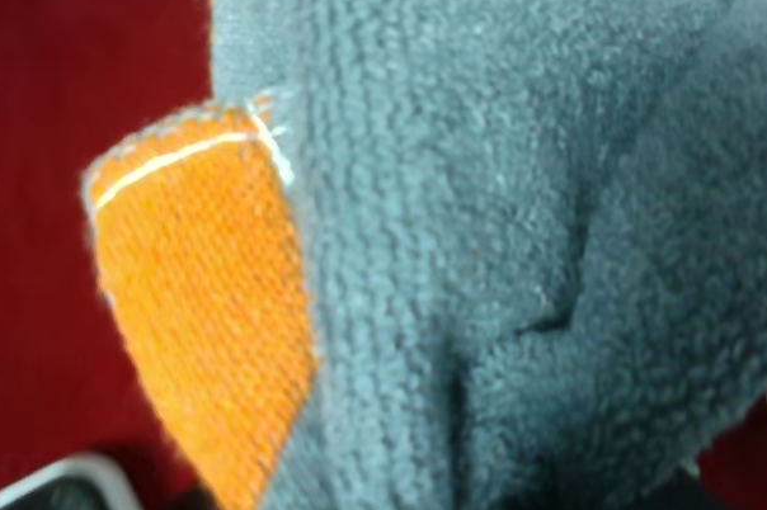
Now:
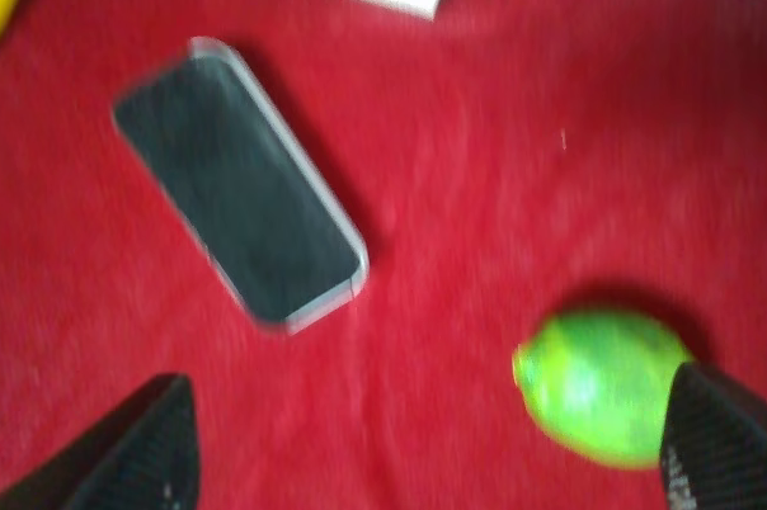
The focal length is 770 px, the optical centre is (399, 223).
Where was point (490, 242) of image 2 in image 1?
out of view
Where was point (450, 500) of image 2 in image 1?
out of view
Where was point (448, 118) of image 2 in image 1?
out of view
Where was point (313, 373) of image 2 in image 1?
out of view
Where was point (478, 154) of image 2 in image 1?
out of view
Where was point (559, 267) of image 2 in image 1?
out of view
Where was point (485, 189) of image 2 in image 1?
out of view
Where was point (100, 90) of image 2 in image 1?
out of view
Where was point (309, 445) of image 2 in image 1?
out of view
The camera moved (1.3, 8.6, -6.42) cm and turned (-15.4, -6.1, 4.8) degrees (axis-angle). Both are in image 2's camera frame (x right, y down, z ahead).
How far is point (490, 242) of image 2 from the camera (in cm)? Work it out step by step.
Same point in image 1: out of view, so can't triangulate
Depth ≈ 36.1 cm
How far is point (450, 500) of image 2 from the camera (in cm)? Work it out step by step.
Same point in image 1: out of view, so can't triangulate
Depth ≈ 38.0 cm
